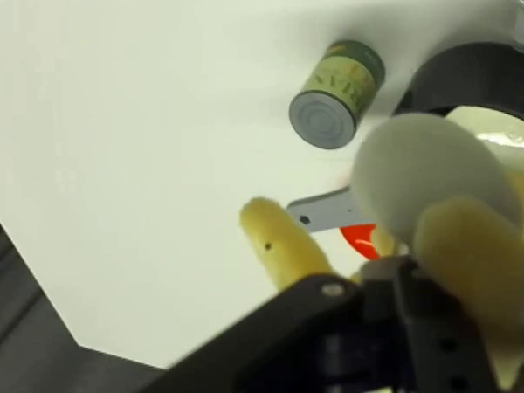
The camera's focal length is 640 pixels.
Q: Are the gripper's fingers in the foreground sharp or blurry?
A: Somewhat blurry.
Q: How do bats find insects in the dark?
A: Many bats make high-pitched calls and listen for the echoes that bounce off insects.
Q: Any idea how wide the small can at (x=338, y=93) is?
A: approximately 40 millimetres
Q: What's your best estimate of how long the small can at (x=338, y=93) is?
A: approximately 72 millimetres
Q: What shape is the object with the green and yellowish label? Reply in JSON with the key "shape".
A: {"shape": "cylinder"}
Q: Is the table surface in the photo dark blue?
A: No, it's white.
